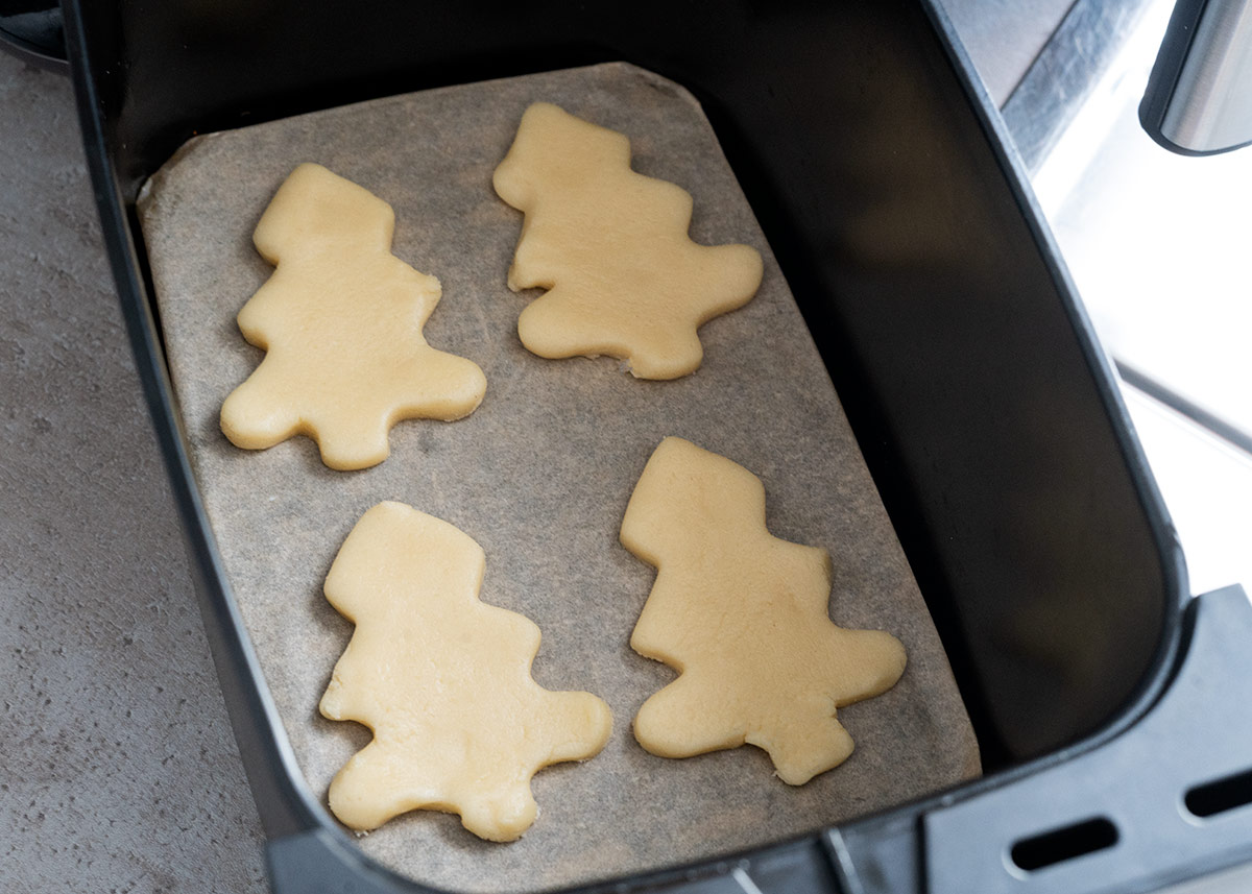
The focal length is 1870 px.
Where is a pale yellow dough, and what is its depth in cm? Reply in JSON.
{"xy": [741, 623], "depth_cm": 47.9}
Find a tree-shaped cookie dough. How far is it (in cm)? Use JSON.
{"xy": [440, 682], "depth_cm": 46.3}
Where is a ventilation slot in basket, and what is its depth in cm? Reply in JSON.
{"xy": [1063, 844], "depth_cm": 39.0}
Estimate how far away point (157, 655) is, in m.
0.550
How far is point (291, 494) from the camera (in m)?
0.492
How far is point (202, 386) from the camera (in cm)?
50.4
